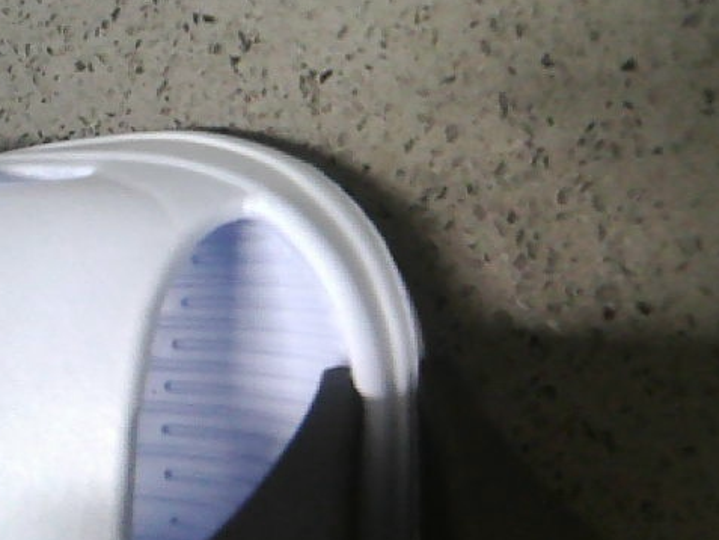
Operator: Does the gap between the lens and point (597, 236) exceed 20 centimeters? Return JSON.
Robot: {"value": false}
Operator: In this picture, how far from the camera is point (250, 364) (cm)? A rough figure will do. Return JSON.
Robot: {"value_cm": 14}
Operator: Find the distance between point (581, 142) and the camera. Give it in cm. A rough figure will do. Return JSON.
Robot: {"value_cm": 13}
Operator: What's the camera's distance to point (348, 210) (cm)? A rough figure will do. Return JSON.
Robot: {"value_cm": 13}
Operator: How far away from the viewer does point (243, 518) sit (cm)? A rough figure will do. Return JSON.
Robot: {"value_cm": 8}
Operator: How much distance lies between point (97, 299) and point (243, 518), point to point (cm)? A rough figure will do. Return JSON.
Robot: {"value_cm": 6}
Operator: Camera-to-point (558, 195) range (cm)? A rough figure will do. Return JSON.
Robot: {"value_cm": 13}
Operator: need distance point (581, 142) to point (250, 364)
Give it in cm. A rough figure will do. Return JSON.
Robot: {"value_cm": 7}
